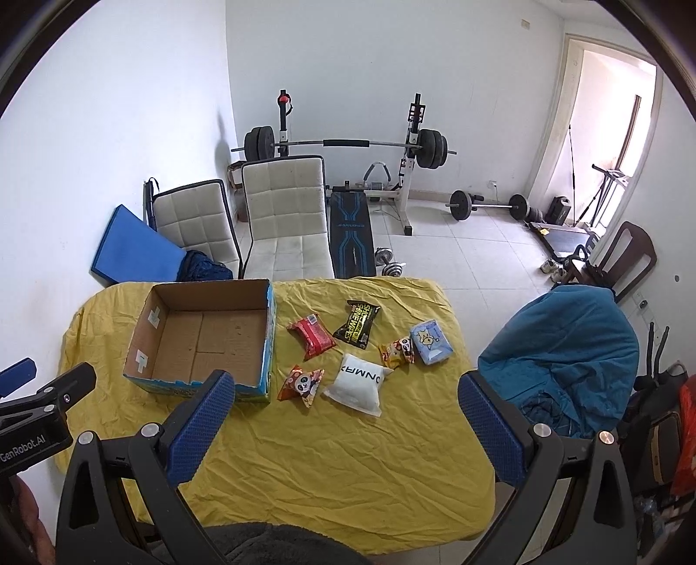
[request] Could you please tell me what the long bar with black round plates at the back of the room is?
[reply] A barbell on a rack
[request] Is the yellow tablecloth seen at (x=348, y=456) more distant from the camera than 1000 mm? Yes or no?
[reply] no
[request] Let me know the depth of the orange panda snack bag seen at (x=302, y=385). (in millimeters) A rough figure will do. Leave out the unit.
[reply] 505
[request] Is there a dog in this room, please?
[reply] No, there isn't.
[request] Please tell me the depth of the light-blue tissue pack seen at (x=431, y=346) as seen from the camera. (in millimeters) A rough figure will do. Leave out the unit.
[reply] 574
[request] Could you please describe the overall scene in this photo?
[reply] A table covered with a yellow cloth holds an open cardboard box and several colourful packets, with gripper jaws visible in the foreground. Behind it is a white-walled room with a tiled floor, chairs and some exercise equipment. A teal cloth is draped over something on the right.
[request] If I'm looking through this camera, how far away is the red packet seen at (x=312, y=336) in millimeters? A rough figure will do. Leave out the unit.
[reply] 602
